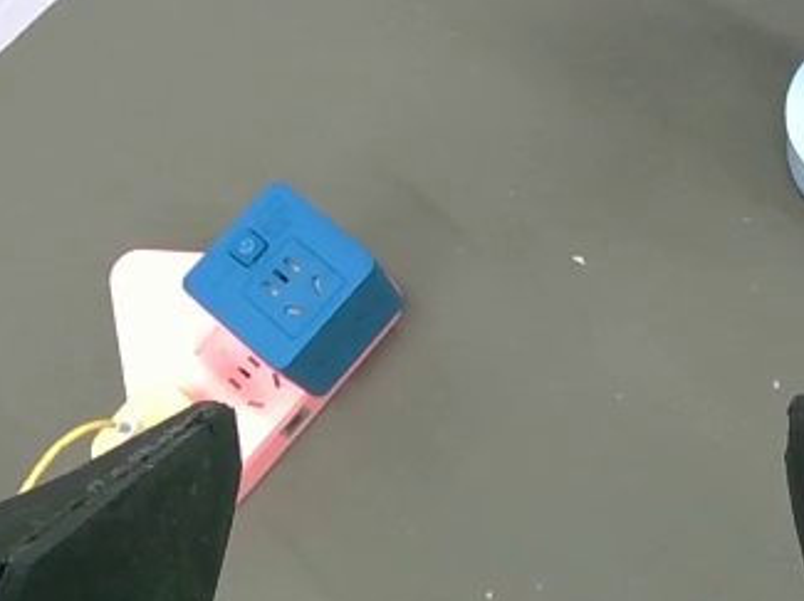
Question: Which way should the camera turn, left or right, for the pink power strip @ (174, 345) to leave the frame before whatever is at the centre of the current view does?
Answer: Right

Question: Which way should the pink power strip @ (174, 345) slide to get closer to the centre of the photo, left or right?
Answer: Right

